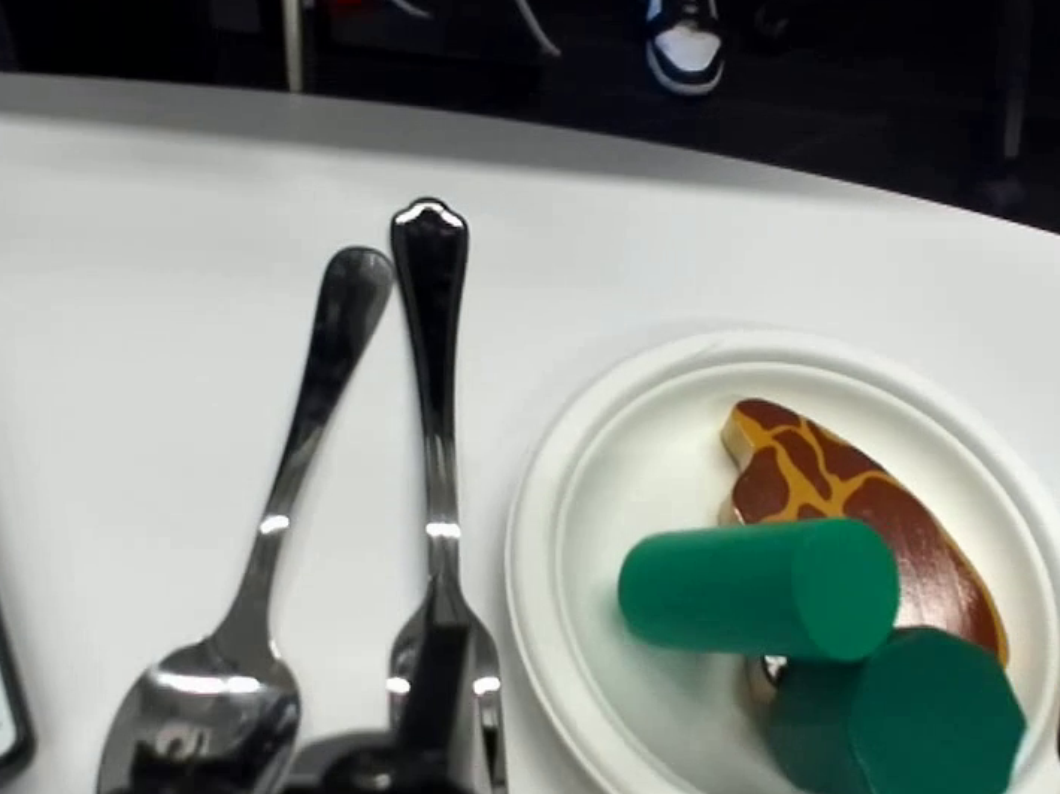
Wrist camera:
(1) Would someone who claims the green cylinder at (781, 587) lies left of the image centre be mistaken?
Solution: yes
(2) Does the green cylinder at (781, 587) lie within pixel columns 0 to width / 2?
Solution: no
